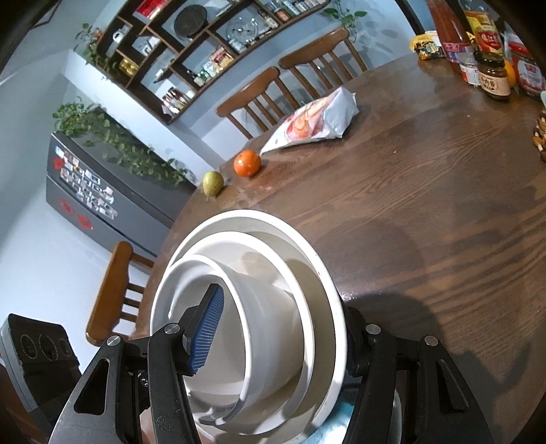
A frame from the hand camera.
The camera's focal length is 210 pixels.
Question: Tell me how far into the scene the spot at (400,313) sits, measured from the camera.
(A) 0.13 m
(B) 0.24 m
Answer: A

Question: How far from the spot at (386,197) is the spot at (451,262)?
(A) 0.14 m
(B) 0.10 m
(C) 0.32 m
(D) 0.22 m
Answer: B

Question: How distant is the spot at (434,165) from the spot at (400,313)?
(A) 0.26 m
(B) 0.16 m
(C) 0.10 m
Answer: B

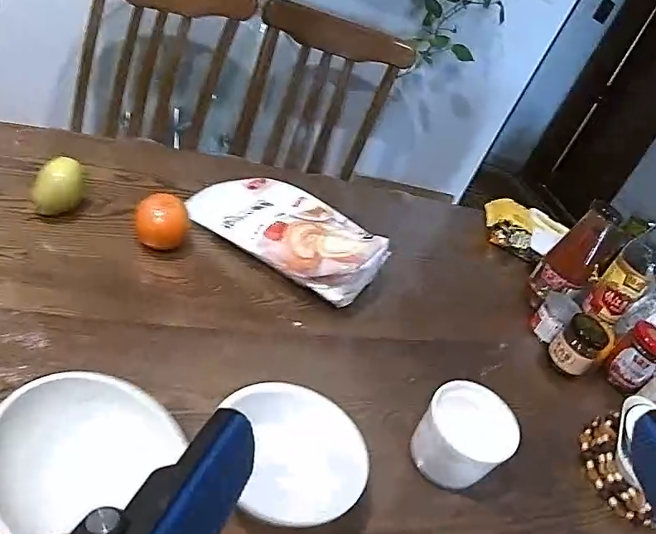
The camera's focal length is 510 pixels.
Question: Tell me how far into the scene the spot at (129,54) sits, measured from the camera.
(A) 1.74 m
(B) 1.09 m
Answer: B

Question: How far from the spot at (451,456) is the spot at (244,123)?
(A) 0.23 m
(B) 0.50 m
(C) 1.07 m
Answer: C

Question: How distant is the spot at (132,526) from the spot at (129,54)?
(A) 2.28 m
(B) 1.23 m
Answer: B

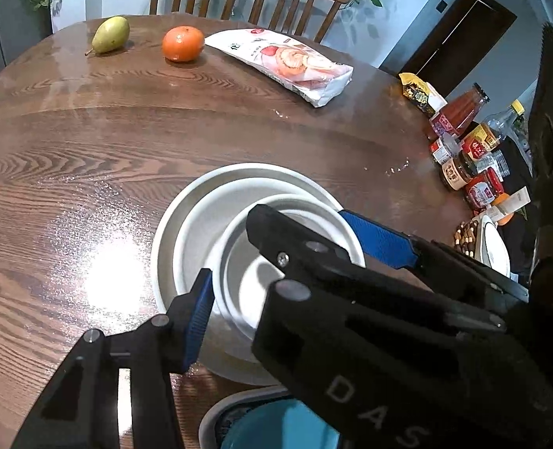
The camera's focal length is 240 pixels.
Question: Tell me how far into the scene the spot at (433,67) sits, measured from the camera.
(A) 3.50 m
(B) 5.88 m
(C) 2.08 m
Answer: C

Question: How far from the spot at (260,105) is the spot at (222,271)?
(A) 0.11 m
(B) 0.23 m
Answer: B

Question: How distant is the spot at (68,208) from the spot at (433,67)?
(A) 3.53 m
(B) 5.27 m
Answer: A

